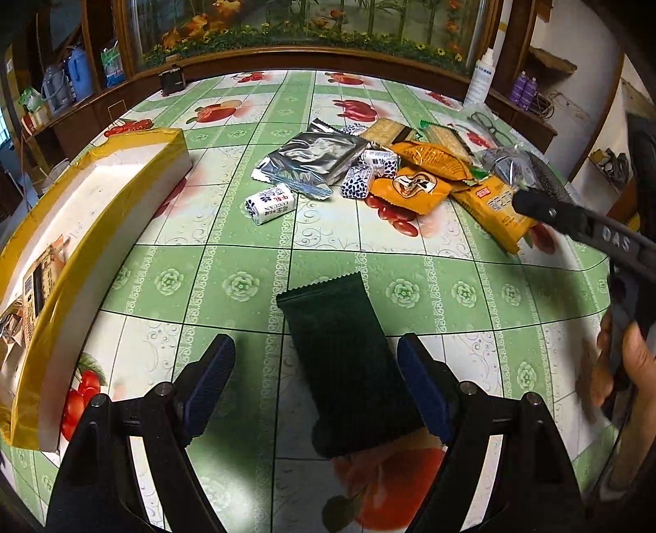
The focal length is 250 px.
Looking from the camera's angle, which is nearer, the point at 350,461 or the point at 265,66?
the point at 350,461

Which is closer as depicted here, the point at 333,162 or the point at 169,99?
the point at 333,162

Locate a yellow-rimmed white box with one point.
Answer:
(103, 205)

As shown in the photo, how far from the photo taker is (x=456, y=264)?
16.7 centimetres

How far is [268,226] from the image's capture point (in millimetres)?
177

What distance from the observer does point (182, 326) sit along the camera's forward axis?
0.132 meters

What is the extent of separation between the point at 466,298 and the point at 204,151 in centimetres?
28.0

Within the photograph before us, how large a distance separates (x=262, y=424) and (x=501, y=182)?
30.4 centimetres

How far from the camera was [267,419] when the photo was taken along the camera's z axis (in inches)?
4.29

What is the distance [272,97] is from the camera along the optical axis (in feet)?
1.073

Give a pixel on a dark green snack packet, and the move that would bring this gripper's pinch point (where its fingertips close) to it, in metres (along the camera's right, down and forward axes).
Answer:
(349,365), offset (0.017, 0.014, -0.009)

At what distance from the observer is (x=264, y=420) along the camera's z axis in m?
0.108

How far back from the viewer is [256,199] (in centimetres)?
16.9

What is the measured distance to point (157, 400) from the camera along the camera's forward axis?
0.063 m

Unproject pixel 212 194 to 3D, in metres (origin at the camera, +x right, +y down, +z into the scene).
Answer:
(-0.086, -0.062, 0.194)

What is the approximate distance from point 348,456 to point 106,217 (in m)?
0.200

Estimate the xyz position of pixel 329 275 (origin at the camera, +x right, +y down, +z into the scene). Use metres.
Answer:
(0.009, 0.004, 0.156)

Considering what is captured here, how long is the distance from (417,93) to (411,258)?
459mm

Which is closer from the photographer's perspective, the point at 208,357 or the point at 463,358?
the point at 208,357
